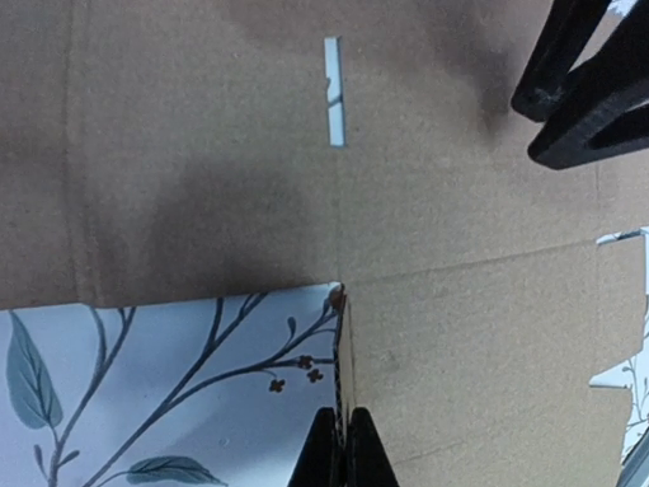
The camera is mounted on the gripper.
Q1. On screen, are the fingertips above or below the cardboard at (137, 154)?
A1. below

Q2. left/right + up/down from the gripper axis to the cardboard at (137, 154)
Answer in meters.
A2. 0.048 meters left and 0.058 meters up

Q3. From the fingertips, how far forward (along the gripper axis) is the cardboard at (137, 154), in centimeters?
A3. 2.8 centimeters

